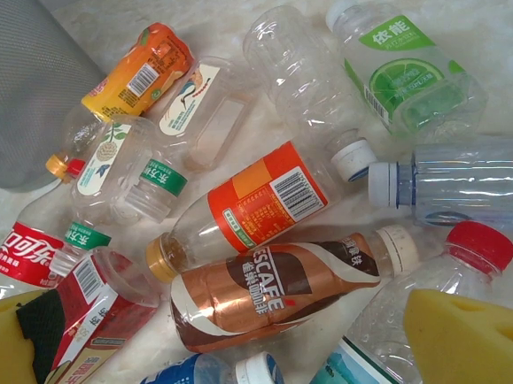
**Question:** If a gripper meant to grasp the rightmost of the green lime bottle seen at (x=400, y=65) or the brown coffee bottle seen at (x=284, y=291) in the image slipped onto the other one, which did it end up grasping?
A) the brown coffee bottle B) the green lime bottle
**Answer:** A

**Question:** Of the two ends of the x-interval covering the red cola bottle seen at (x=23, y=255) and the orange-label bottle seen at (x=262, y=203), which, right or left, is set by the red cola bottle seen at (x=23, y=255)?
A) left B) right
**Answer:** A

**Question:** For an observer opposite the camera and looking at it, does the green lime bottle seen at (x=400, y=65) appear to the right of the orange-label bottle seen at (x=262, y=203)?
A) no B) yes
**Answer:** A

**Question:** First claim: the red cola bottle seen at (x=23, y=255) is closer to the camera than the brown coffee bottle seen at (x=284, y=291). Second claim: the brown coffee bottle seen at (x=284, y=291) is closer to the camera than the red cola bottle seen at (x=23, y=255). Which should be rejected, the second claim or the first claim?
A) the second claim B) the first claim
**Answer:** B

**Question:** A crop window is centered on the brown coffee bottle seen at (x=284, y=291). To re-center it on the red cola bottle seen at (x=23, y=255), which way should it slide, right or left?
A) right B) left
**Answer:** B

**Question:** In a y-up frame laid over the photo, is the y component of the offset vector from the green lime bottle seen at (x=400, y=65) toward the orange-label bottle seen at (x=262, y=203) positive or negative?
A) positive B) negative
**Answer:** B

